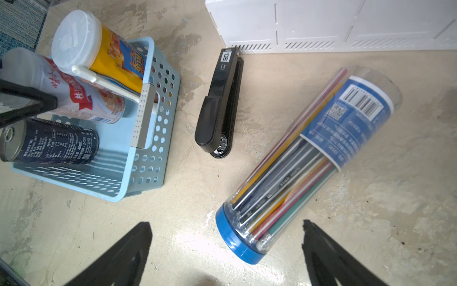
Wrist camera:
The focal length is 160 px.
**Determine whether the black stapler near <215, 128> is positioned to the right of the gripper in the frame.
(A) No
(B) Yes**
A

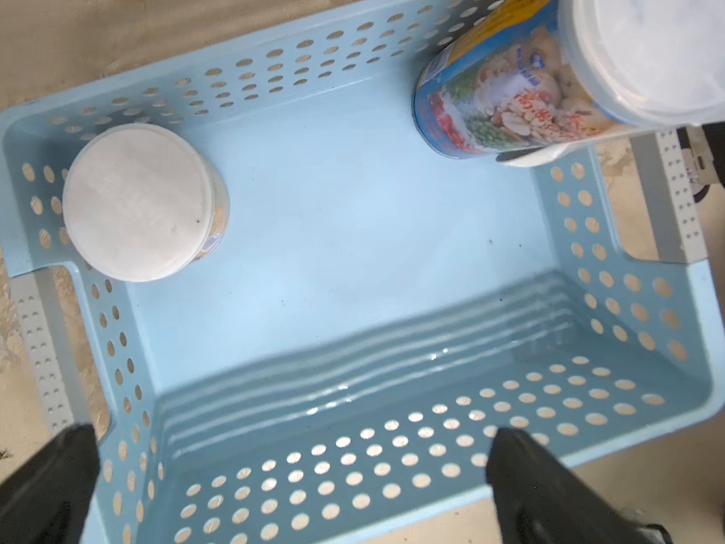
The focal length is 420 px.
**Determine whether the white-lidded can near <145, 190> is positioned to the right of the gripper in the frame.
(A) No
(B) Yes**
A

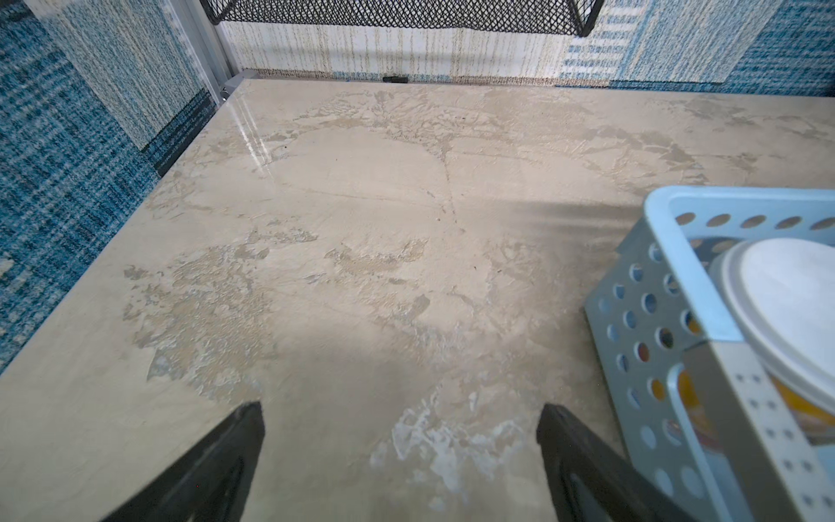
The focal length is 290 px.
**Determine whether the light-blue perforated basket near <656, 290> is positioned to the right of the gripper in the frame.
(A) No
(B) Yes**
B

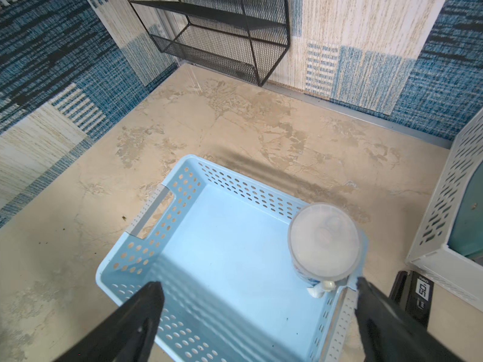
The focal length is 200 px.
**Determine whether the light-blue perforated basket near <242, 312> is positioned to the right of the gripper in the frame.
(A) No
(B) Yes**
A

